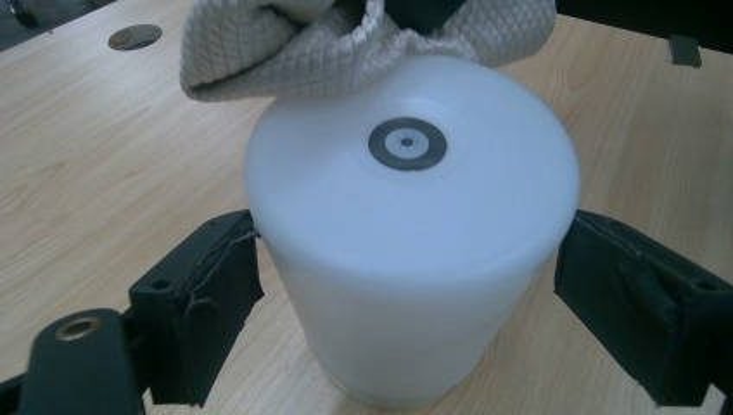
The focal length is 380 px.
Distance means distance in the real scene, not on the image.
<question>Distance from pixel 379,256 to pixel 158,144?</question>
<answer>The segment joining pixel 158,144 and pixel 379,256 has a length of 10.2 in.</answer>
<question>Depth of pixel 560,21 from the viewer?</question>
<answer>The estimated depth of pixel 560,21 from the camera is 14.3 in.</answer>
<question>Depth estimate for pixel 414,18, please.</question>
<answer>The distance between the lens and pixel 414,18 is 4.1 in.</answer>
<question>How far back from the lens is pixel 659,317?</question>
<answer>The z-distance from the camera to pixel 659,317 is 2.4 in.</answer>
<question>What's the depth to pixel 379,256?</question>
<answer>Judging by eye, pixel 379,256 is 2.6 in from the camera.</answer>
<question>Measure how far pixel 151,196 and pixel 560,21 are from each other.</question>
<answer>The actual distance between pixel 151,196 and pixel 560,21 is close to 15.4 in.</answer>
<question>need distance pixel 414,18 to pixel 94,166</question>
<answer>The distance of pixel 414,18 from pixel 94,166 is about 10.0 in.</answer>
